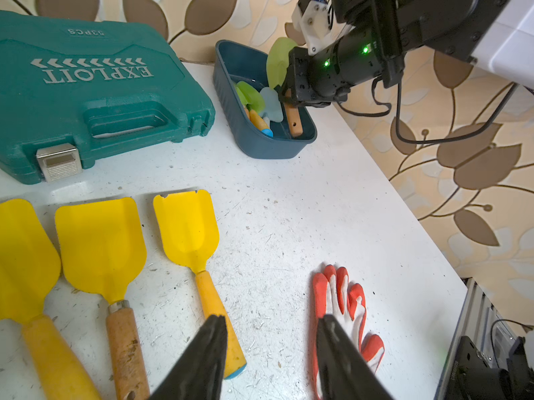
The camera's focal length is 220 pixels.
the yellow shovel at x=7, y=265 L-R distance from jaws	22.7 cm left.
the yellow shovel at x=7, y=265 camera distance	19.1 cm.
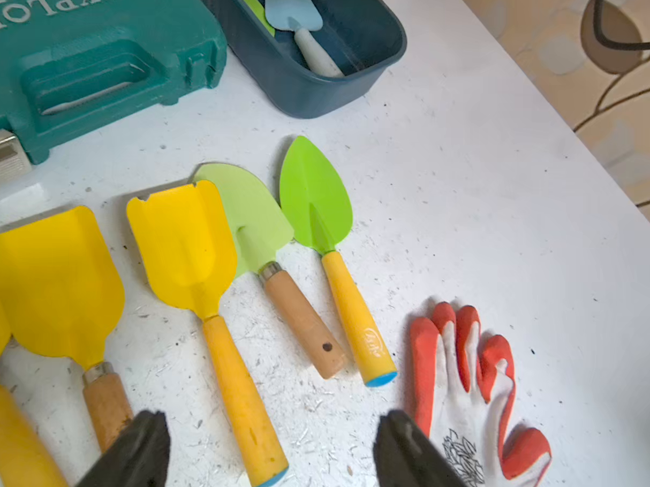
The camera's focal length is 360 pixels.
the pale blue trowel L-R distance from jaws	2.2 cm right.
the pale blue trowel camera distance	42.8 cm.
